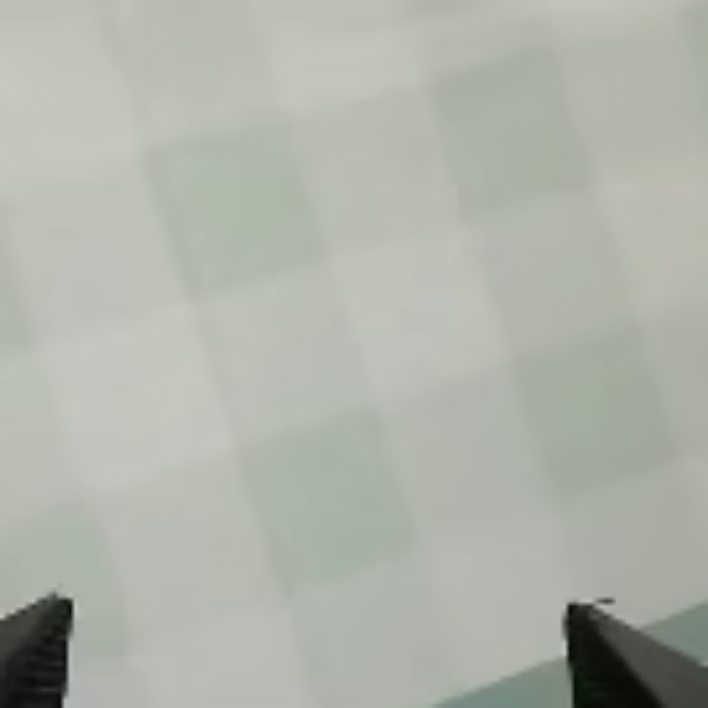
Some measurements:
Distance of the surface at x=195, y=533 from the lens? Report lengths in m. 0.312 m
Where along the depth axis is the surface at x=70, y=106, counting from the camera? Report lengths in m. 0.319 m
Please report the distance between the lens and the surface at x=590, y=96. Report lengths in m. 0.350 m
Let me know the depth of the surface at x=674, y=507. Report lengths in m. 0.344 m
